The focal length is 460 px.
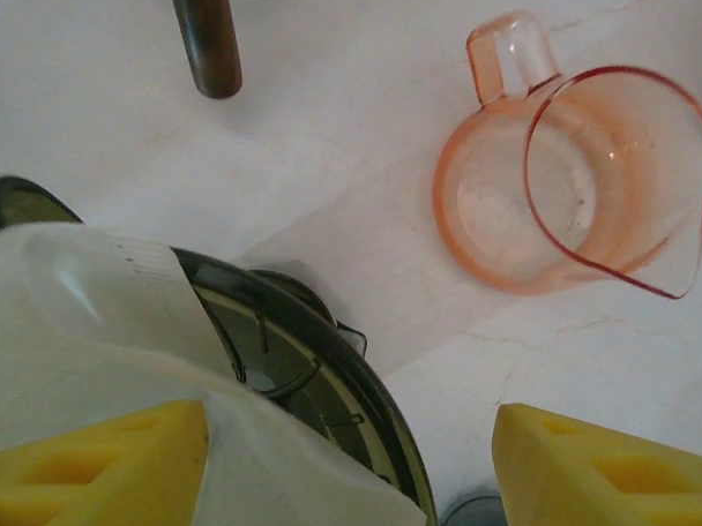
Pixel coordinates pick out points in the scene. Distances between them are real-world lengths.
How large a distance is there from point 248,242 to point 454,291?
11.4cm

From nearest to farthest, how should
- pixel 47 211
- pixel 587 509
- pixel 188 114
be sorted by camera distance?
1. pixel 587 509
2. pixel 47 211
3. pixel 188 114

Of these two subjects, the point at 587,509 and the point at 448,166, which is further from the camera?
the point at 448,166

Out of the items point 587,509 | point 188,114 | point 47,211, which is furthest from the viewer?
point 188,114

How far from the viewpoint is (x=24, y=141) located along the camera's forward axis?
9.16 inches

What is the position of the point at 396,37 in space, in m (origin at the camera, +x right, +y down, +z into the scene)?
(0.025, -0.122, 0.245)

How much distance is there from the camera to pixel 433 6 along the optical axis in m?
0.25

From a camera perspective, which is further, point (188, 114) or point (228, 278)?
point (188, 114)

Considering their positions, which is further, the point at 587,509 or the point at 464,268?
the point at 464,268

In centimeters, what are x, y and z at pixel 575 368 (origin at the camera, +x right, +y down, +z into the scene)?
(12.6, 5.9, 25.5)

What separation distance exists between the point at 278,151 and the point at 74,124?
0.355 feet

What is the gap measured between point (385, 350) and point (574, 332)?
107 mm

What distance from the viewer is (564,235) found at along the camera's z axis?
0.25m

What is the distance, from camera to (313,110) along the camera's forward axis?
0.24 meters

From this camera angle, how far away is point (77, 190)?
235 mm

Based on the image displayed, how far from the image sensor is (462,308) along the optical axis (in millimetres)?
250

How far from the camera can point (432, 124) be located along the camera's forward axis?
0.810ft

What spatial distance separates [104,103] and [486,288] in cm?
22.8

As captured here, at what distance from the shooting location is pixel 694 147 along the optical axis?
0.570ft

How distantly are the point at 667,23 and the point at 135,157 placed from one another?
303 mm

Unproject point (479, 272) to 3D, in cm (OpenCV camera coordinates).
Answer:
(7.0, 0.5, 24.8)

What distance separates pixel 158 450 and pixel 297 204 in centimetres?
18.2

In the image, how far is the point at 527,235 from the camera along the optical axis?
252mm
